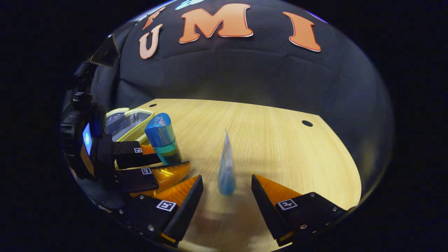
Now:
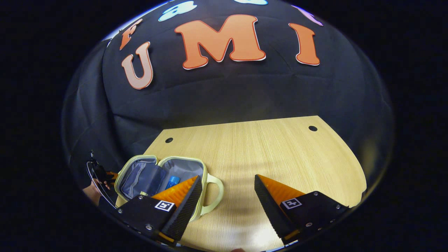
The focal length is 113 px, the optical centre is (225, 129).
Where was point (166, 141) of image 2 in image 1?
[149, 106]
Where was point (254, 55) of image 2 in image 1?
[241, 32]
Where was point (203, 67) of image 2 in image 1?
[194, 41]
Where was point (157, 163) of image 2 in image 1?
[125, 115]
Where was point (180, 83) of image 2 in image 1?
[174, 54]
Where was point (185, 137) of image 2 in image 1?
[167, 104]
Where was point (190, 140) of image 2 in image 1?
[167, 107]
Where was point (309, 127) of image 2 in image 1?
[303, 121]
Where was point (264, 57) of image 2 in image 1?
[251, 34]
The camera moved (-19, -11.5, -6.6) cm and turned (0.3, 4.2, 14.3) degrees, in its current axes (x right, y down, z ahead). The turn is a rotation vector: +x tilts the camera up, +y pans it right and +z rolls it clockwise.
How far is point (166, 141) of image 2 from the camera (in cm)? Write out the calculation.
Same point in image 1: (149, 106)
Lens distortion: too large to triangulate
Depth by eye ≈ 61.1 cm
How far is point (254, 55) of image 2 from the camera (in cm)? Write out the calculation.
Same point in image 1: (241, 32)
Lens distortion: too large to triangulate
Depth by eye ≈ 36.2 cm
